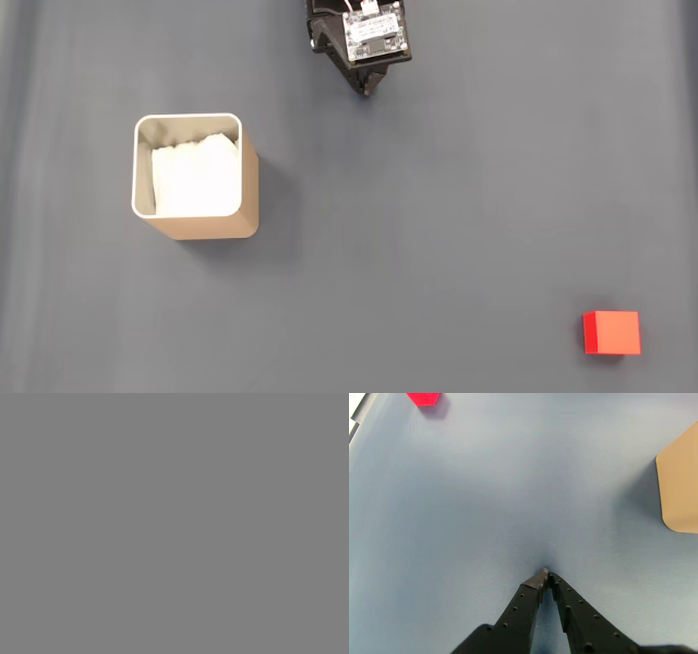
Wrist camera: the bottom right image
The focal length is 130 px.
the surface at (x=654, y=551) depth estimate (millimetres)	124
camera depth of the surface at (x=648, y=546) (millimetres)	126
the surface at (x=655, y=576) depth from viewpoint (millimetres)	120
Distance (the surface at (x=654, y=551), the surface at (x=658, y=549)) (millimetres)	4
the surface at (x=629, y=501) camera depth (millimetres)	135
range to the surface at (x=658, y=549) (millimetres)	124
